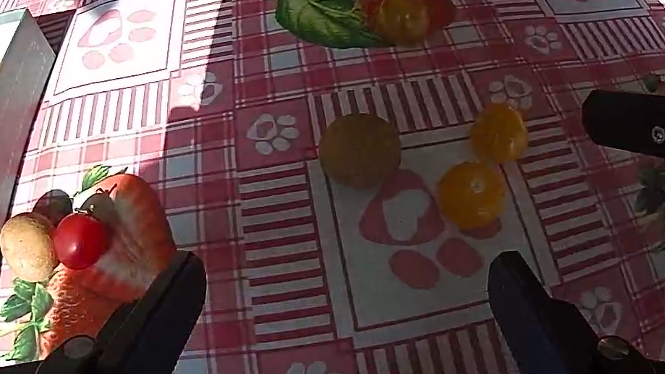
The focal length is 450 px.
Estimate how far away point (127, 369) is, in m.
0.067
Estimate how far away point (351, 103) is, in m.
0.174
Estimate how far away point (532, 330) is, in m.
0.082
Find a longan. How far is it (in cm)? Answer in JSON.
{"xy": [29, 246], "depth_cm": 12.2}
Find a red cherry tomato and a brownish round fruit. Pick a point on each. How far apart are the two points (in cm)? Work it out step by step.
Red cherry tomato: at (79, 241), depth ≈ 12.9 cm
Brownish round fruit: at (360, 150), depth ≈ 14.0 cm
Gap across the image ≈ 10.0 cm
Depth gap = 14.0 - 12.9 = 1.1 cm
Straight-line distance = √(gap across the image² + depth gap²) = √(10.0² + 1.1²) = 10.1 cm
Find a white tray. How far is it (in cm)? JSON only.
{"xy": [9, 92], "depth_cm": 15.5}
